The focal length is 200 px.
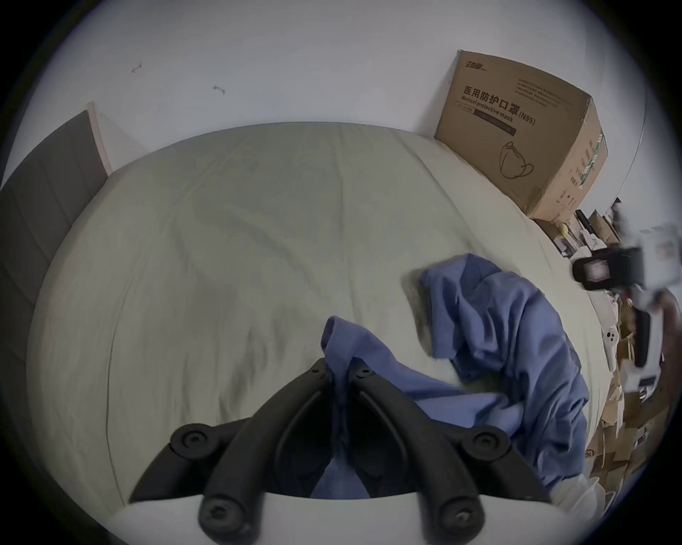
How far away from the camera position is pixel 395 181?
1.164ft

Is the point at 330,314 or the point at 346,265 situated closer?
the point at 330,314

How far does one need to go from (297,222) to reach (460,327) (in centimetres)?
22.1

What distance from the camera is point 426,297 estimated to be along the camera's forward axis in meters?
0.20

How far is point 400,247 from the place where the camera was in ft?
0.80

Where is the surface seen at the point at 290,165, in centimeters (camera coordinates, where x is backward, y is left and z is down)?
(-34.8, 9.8, -21.0)

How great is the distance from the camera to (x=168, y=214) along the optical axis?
9.37 inches

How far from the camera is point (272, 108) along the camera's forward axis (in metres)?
0.54

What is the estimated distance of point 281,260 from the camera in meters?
0.21

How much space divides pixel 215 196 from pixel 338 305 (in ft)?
0.88

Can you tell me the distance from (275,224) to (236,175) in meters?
0.18

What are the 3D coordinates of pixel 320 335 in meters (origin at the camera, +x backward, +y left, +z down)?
(-0.168, 0.018, 0.053)

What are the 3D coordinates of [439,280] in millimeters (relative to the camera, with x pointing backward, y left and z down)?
(-185, -97, 7)

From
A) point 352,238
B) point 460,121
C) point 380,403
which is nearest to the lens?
point 380,403

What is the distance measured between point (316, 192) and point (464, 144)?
29.35 inches

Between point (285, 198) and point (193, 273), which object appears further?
point (285, 198)

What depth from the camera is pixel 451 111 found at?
60.7 cm

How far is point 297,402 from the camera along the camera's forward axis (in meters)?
0.06

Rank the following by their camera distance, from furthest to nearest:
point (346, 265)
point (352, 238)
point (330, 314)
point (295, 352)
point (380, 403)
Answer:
point (352, 238) → point (346, 265) → point (330, 314) → point (295, 352) → point (380, 403)

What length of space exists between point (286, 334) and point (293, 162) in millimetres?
340

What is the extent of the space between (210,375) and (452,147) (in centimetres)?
102.6

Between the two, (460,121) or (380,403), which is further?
(460,121)

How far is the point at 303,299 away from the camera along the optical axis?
0.19 metres
